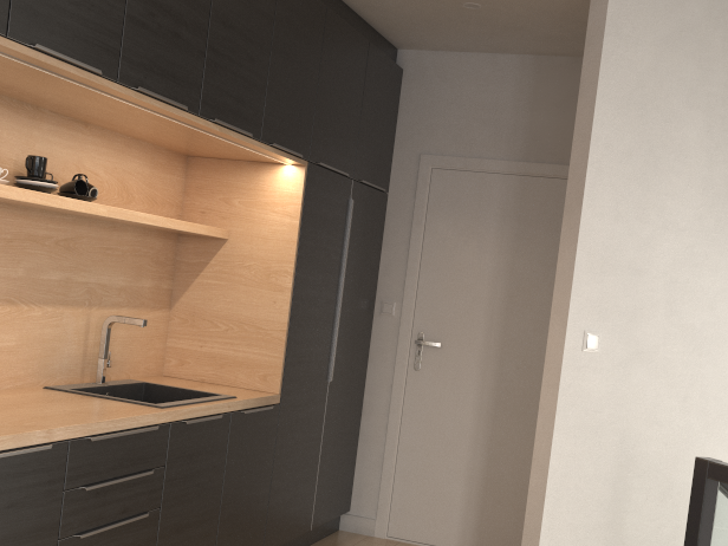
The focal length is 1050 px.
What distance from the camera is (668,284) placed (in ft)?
13.5

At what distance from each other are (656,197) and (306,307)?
65.7 inches

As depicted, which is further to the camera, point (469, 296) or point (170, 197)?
point (469, 296)

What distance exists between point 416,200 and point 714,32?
6.64 ft

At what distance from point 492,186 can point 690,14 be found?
174 centimetres

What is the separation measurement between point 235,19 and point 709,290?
7.00 ft

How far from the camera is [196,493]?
13.1 ft

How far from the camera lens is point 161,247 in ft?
15.5

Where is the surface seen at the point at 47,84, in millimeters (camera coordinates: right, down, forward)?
(-973, -579, 3256)

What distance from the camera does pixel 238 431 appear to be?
4.30m

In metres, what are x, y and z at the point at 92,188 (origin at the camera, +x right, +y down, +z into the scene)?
(-0.99, -0.31, 3.86)

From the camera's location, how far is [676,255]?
4133 mm

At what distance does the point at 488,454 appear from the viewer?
5.59m

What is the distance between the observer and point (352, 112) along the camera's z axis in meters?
5.16

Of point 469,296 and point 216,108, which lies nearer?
point 216,108

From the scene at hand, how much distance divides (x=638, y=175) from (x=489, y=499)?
7.37 ft

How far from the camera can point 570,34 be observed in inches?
202

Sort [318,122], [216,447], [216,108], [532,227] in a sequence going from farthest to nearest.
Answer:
1. [532,227]
2. [318,122]
3. [216,447]
4. [216,108]

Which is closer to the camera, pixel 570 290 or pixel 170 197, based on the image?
pixel 570 290

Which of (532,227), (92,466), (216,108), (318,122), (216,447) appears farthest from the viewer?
(532,227)

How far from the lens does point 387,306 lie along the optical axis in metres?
5.80

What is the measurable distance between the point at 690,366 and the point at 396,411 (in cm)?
197

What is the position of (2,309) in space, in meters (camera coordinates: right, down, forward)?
(-1.28, 0.13, 3.72)
